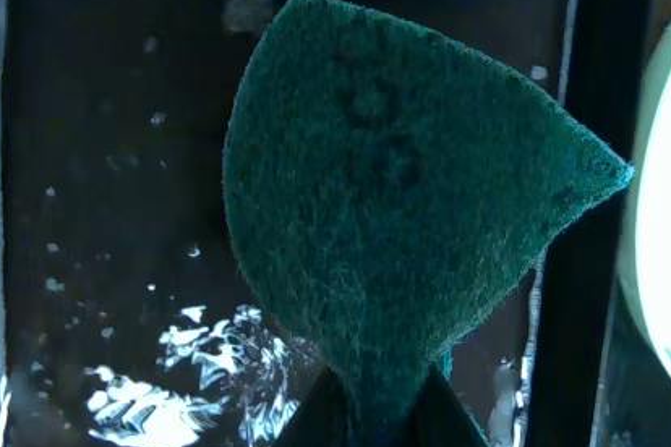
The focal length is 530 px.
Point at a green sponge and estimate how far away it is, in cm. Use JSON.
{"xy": [393, 203], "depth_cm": 7.9}
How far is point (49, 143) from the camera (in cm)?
15.5
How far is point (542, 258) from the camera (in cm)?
19.0
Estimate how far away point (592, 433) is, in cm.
16.6
